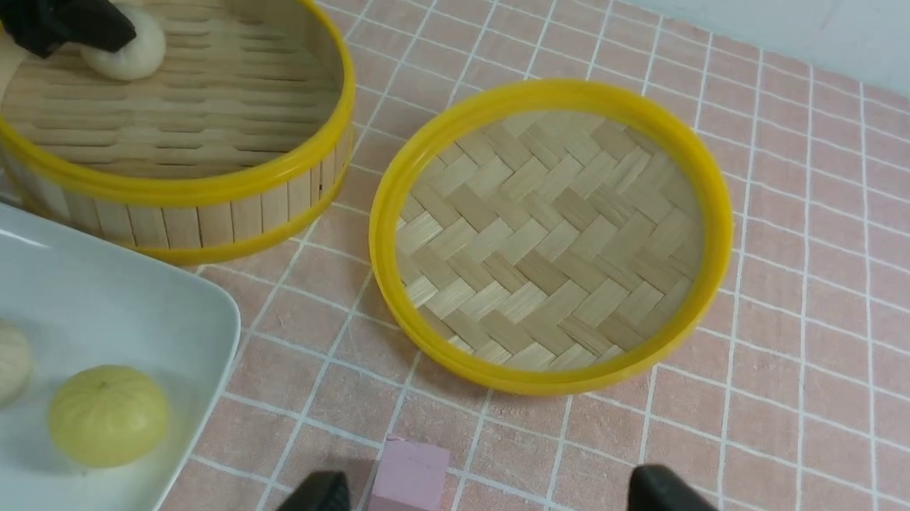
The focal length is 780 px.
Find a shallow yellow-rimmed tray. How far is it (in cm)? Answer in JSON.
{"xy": [552, 221], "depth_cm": 52.3}
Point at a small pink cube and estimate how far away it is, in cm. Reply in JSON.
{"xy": [406, 494], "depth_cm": 39.0}
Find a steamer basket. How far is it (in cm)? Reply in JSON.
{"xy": [184, 162], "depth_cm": 49.6}
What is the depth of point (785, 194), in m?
0.619
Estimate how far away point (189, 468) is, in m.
0.417
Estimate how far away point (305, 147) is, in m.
0.470
